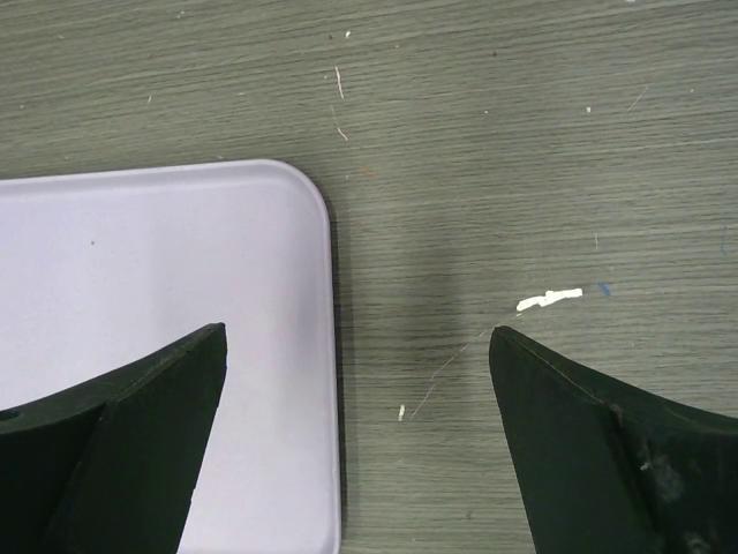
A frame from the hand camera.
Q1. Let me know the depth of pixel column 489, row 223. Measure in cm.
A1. 22.0 cm

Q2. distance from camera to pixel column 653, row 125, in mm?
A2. 209 mm

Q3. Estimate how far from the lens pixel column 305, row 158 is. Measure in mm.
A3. 233 mm

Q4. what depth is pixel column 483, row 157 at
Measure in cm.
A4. 22.0 cm

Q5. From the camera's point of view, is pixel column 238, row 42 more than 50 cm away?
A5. nope

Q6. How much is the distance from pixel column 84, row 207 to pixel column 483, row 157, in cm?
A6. 21.6 cm

